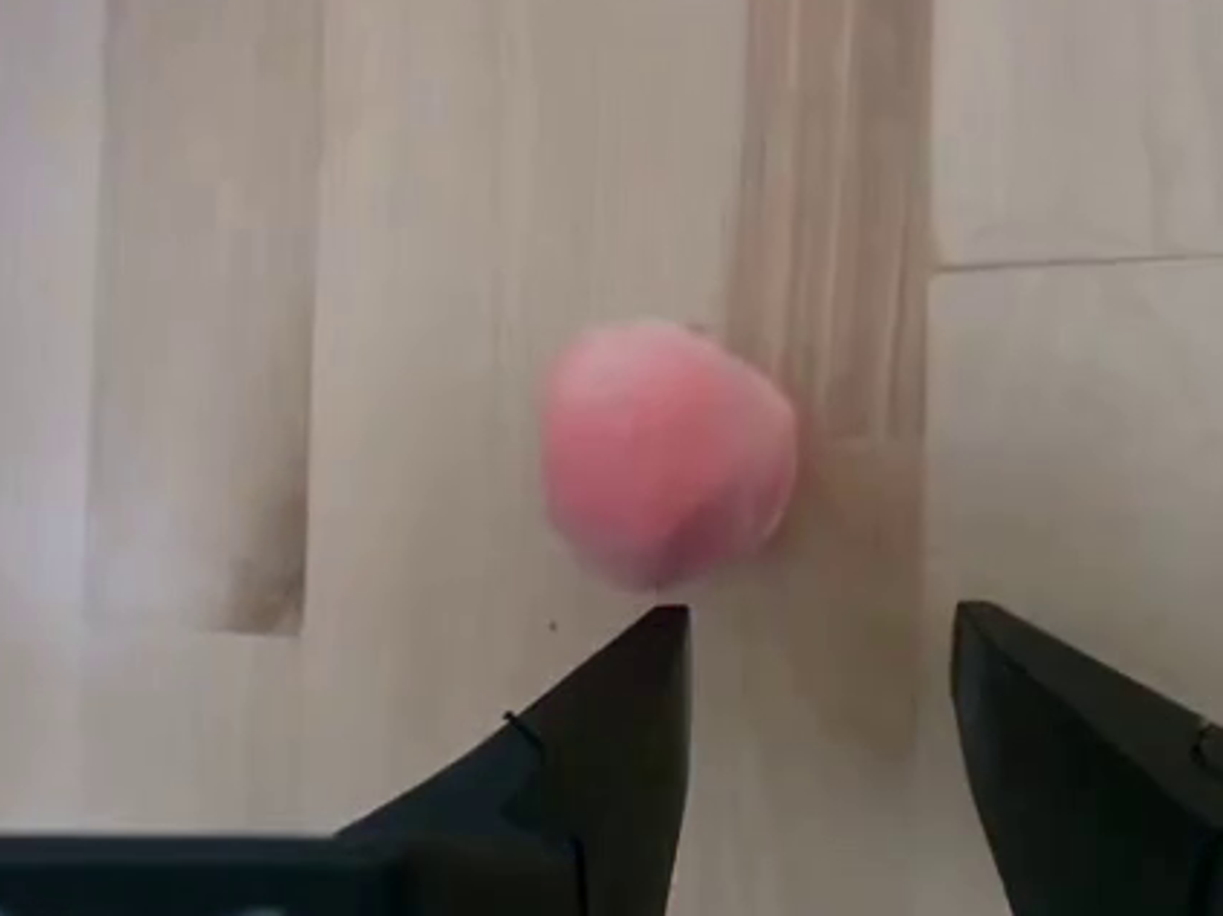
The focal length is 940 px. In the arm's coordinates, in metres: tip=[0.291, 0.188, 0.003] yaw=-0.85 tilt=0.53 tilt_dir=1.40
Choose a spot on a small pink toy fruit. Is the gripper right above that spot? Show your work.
Small pink toy fruit: at (666, 452)
Going straight down, the gripper lands at: (842, 629)
Offset right in the picture: about -0.018 m
Offset up in the picture: about 0.022 m
Picture right, in the arm's axes = (cos(yaw), sin(yaw)) = (cos(-0.85), sin(-0.85)) = (0.660, -0.751)
Picture up, in the arm's axes = (-sin(yaw), cos(yaw)) = (0.751, 0.660)
Move = offset right * picture right + offset up * picture up = -0.018 * (0.660, -0.751) + 0.022 * (0.751, 0.660) = (0.005, 0.028) m
Target = tip + move = (0.291, 0.188) + (0.005, 0.028) = (0.296, 0.216) m
Length of the move = sqrt(0.005^2 + 0.028^2) = 0.028 m
Lined up (within 0.02 m)? 0.028 >= 0.02, so no
